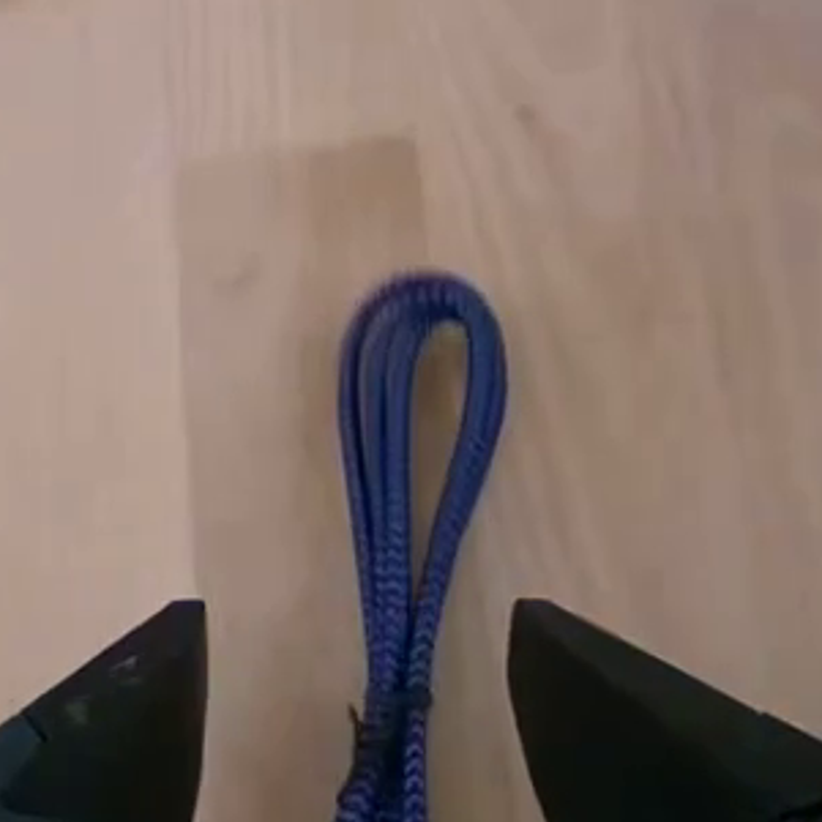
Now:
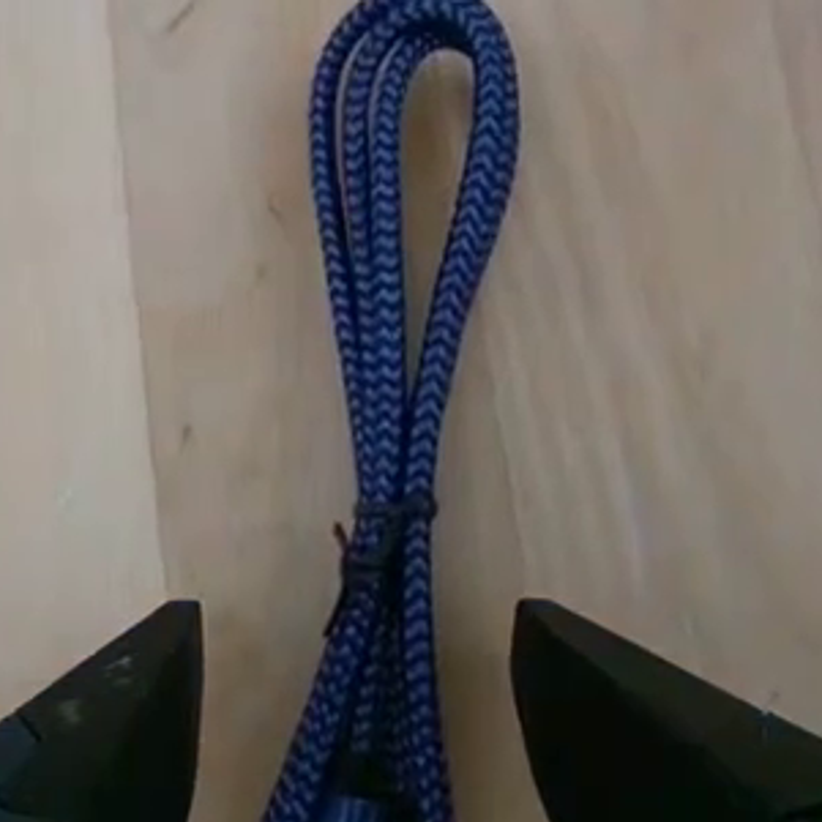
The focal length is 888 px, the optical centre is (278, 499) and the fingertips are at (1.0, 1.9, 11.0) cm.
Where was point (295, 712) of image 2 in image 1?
out of view
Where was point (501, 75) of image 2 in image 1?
[491, 347]
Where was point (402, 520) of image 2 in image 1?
[403, 709]
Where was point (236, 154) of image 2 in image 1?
[277, 392]
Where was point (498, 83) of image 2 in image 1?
[488, 359]
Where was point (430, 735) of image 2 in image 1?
out of view
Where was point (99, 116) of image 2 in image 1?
[169, 350]
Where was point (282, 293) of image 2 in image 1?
[311, 511]
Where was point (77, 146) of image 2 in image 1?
[150, 373]
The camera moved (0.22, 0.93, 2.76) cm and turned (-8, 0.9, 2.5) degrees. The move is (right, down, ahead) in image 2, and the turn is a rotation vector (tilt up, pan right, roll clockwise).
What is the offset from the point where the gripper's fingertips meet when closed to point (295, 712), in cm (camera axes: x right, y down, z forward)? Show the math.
In image 1: out of view, so can't triangulate
Depth by eye ~ 11.5 cm
Right of the camera = (x - centre x) * depth / focal length = (295 - 278) * 11.5 / 888 = 0.2 cm
Down from the camera = (y - centre y) * depth / focal length = (712 - 499) * 11.5 / 888 = 2.8 cm
From the fingertips = (right, down, depth) - fingertips = (0.2, 2.8, 11.5) - (1.0, 1.9, 11.0) = (-0.8, 0.9, 0.5) cm
Would closing now pinch that exact spot? yes
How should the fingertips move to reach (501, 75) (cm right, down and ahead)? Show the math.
In image 1: (491, 347)
Lens distortion: small
With the camera's turn undone = (491, 347) rotated by (8, -0.9, -2.5) degrees = (474, 207)
Disparity in y = 207 - 75 = 132 px
Pixels from centre = 207 - 499 = -292 px
Depth = (focal length * move down - pixels from centre * move ahead) / disparity = (888 * 0.93 - (-292) * 2.76) / 132 = (825.84 - (-805.92)) / 132 = 1631.76 / 132 = 12.4 cm
Right of the camera = (x - centre x) * depth / focal length = (501 - 278) * 12.4 / 888 = 3.1 cm
Down from the camera = (y - centre y) * depth / focal length = (75 - 499) * 12.4 / 888 = -5.9 cm
From the fingertips = (right, down, depth) - fingertips = (3.1, -5.9, 12.4) - (1.0, 1.9, 11.0) = (2.1, -7.8, 1.4) cm
Would closing now pinch that exact spot? no
